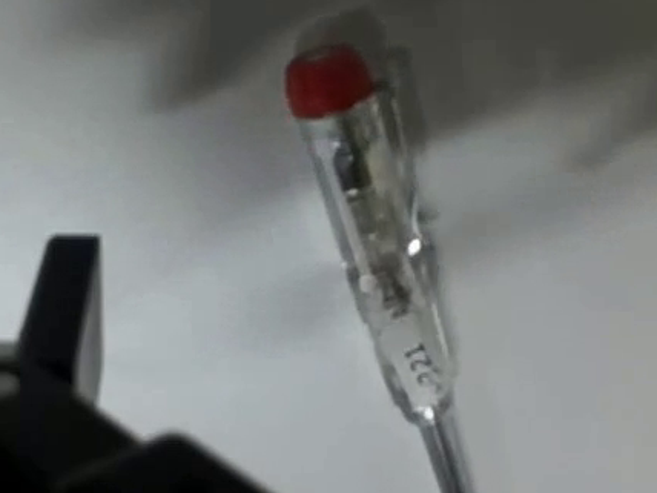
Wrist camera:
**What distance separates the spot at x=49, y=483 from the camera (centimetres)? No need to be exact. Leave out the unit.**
10

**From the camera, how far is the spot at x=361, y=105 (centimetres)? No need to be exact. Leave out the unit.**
21

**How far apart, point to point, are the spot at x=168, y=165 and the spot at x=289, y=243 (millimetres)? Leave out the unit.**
28

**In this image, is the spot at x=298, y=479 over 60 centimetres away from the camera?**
No.

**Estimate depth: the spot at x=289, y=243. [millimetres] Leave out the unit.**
220

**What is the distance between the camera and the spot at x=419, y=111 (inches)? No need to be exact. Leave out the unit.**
8

